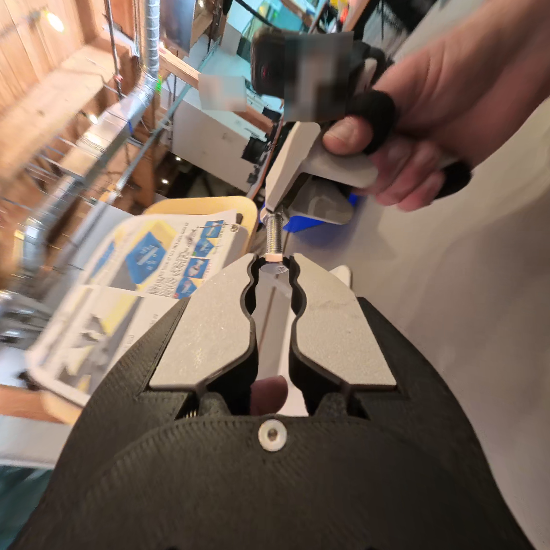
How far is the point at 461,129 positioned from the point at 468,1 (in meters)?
0.38

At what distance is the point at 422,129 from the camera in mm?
154

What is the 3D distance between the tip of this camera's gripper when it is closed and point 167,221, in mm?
306

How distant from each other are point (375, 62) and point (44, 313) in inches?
164.16

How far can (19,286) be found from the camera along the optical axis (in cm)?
272.5

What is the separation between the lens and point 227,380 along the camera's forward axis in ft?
0.22

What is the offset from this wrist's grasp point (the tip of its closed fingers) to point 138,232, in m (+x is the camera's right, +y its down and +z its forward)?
(-0.231, -0.062, 0.249)

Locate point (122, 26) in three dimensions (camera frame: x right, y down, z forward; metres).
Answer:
(-2.242, -3.664, 3.399)

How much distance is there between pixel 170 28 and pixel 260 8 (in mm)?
2396

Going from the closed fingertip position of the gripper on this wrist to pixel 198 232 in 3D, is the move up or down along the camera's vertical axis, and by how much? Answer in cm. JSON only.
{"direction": "up", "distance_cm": 5.3}

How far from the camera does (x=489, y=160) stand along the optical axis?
0.21 m

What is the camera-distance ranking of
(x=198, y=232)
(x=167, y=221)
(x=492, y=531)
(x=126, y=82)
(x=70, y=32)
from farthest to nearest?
(x=126, y=82)
(x=70, y=32)
(x=167, y=221)
(x=198, y=232)
(x=492, y=531)

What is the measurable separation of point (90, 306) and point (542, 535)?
0.48 metres

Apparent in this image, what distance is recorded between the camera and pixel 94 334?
0.32m

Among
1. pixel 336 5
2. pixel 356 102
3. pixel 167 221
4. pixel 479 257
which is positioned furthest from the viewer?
pixel 336 5

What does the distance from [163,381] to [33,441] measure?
449.4cm

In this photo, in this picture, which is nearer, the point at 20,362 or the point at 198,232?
the point at 198,232

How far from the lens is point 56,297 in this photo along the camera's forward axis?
362.0cm

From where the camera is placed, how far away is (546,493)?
119mm

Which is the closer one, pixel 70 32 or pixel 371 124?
pixel 371 124

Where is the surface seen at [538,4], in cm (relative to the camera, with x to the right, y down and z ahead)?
(13.6, -14.0, 11.9)

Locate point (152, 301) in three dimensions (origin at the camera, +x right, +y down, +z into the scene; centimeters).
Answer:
(-16.5, 3.6, 31.2)

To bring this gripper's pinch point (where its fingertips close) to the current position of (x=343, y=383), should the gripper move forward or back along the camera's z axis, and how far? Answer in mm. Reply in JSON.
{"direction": "back", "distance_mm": 80}

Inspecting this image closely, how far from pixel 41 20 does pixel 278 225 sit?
4453 millimetres

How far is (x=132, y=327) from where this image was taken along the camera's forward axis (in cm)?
30.3

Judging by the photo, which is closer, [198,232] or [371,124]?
[371,124]

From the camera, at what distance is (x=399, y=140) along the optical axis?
15.3 centimetres
